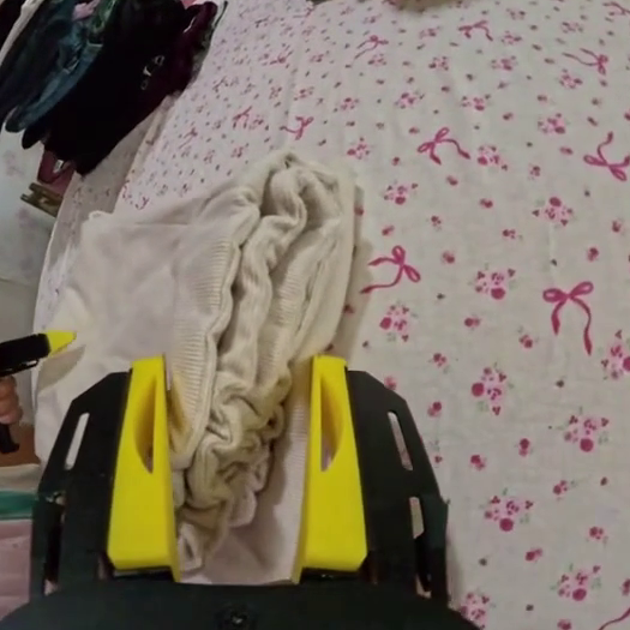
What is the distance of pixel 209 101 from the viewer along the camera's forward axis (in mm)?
386

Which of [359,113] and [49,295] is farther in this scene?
[49,295]

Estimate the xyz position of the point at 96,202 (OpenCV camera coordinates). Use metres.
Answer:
(-0.387, -0.224, 0.519)

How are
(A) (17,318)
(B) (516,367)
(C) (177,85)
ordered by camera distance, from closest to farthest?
(B) (516,367), (C) (177,85), (A) (17,318)

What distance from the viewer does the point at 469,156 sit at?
0.19m

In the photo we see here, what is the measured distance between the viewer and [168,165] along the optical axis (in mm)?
389

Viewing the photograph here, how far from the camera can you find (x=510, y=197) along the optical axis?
170 millimetres

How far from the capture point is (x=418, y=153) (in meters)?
0.21

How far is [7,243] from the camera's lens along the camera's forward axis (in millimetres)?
1407

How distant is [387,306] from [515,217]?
8.7 cm

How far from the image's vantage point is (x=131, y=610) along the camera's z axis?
1.33 inches

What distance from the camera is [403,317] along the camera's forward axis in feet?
0.60

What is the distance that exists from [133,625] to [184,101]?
57.4 cm

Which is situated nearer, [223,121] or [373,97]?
[373,97]

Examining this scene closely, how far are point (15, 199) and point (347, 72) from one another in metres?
2.13

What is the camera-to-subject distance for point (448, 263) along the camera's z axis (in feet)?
0.59

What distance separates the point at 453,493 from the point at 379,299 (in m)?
0.11

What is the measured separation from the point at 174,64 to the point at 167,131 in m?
0.12

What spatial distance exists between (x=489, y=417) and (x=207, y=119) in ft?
1.39

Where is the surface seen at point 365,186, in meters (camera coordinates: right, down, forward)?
(0.036, -0.085, 0.221)

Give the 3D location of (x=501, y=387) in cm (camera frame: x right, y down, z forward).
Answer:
(8.9, 3.0, 14.7)

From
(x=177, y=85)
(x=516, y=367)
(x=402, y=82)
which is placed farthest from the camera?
(x=177, y=85)
